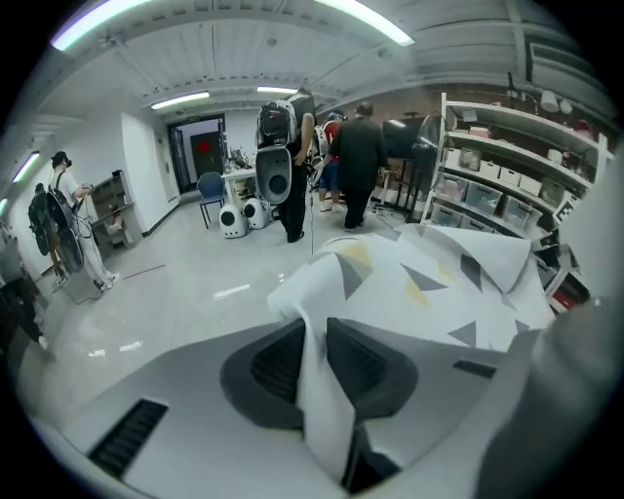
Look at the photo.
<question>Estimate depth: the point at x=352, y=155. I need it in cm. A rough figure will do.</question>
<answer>136 cm</answer>
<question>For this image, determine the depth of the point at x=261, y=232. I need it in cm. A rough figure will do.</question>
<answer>194 cm</answer>
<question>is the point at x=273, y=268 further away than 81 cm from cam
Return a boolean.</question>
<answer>true</answer>
